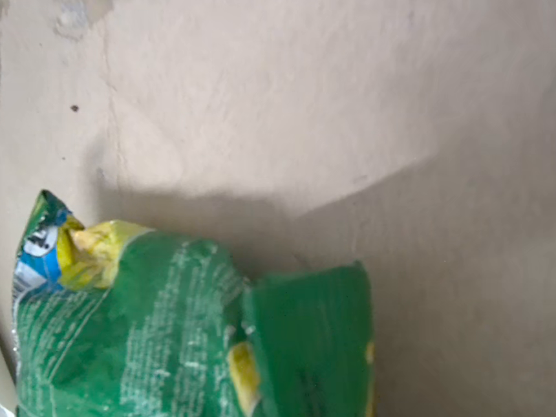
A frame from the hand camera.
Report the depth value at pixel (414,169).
3.2in
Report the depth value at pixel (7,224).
8.8in
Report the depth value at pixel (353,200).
3.6in
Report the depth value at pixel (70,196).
6.9in
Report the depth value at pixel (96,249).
4.8in
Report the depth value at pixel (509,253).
2.8in
